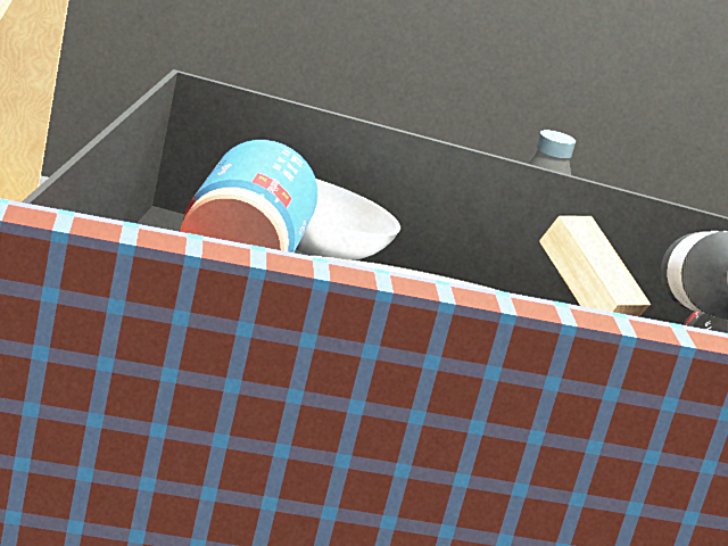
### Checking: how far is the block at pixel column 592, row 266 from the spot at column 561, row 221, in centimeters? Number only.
4.4

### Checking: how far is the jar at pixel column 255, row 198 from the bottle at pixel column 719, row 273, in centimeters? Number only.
30.2

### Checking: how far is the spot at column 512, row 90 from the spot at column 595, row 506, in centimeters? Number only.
105.9

